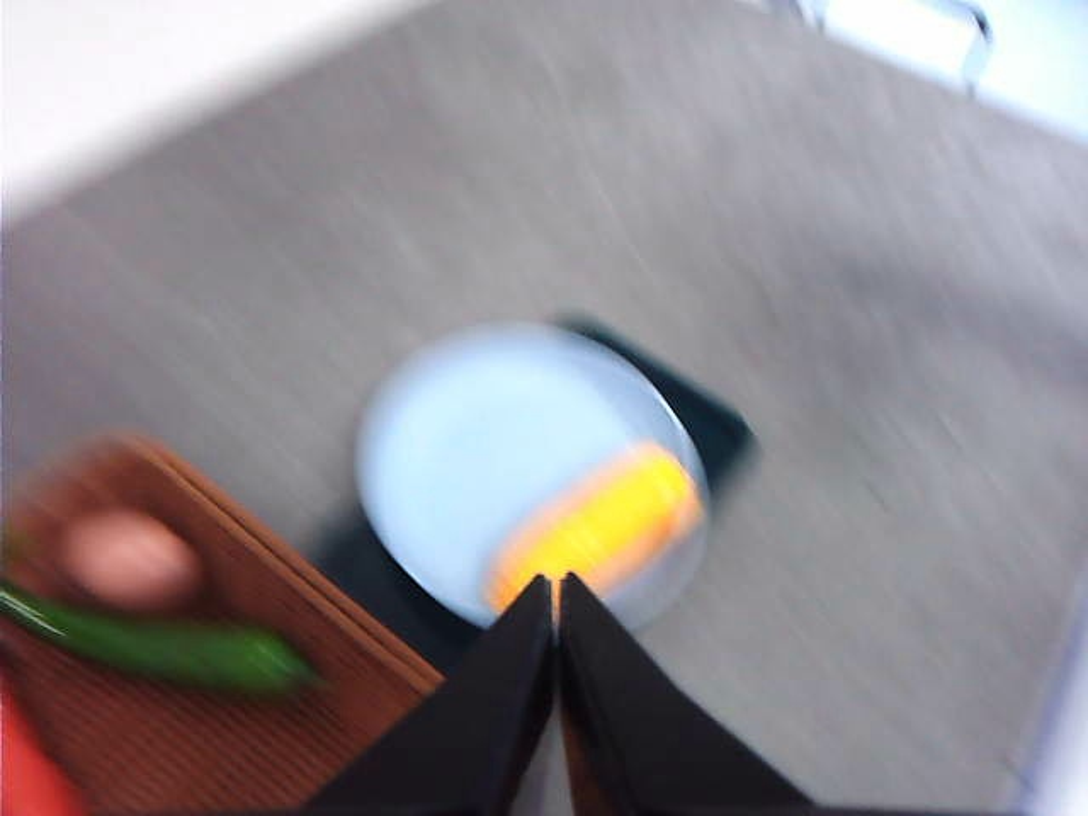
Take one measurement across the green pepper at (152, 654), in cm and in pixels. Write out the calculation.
True span ≈ 2.8 cm
Endpoints: (149, 677), (159, 620)
Span in pixels = √((159 − 149)² + (677 − 620)²) = 58 px
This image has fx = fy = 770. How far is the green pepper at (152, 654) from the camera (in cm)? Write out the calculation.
Depth = focal length × true span / span in pixels = 770 × 2.8 / 58 = 37.2 cm
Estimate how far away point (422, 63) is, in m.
0.799
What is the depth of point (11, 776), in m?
0.337
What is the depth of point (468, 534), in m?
0.472
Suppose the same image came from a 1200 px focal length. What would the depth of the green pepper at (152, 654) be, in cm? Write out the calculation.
Depth = focal length × true span / span in pixels = 1200 × 2.8 / 58 = 57.9 cm
